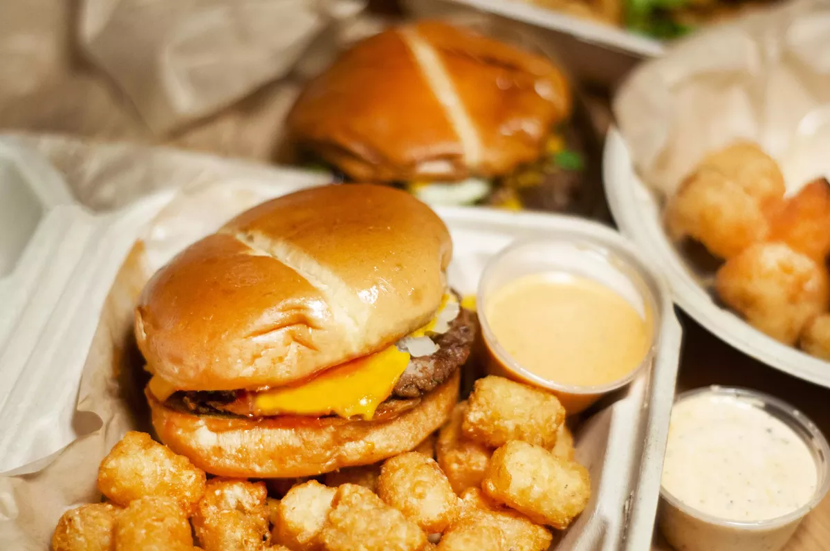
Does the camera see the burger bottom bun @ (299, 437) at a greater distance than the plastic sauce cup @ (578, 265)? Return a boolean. false
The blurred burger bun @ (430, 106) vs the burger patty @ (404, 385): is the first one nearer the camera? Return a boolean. false
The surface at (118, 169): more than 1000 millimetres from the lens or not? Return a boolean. false
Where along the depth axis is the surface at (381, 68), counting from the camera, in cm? Somewhere near 45.7 centimetres.
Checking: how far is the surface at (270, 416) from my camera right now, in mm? About 286 millimetres from the camera.
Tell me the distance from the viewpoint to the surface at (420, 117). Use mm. Approximately 436 millimetres.
